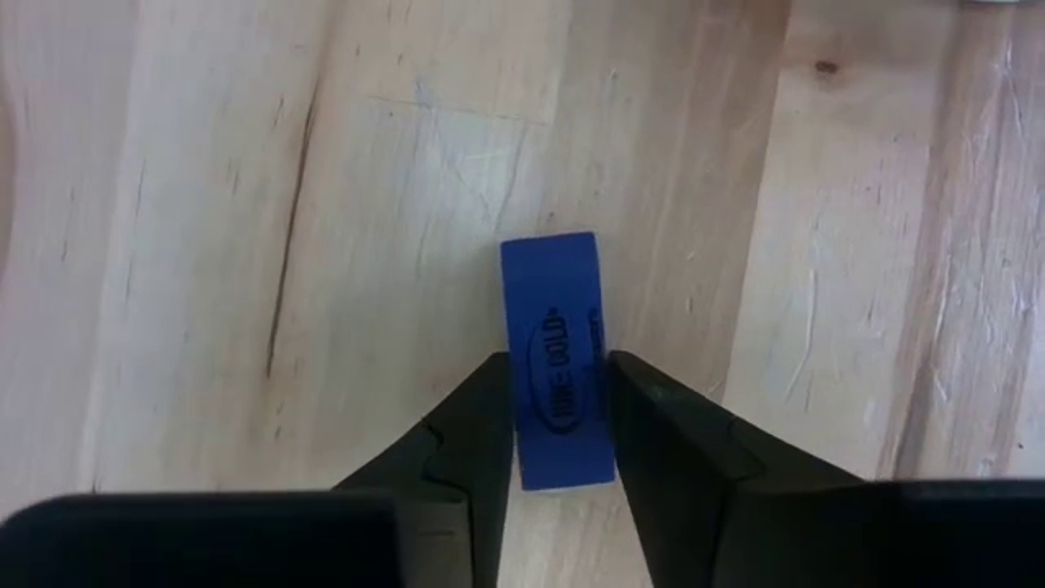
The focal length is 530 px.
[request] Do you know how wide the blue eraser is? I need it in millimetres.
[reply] 17
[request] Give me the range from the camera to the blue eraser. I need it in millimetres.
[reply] 99
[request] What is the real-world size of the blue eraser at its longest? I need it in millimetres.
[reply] 46
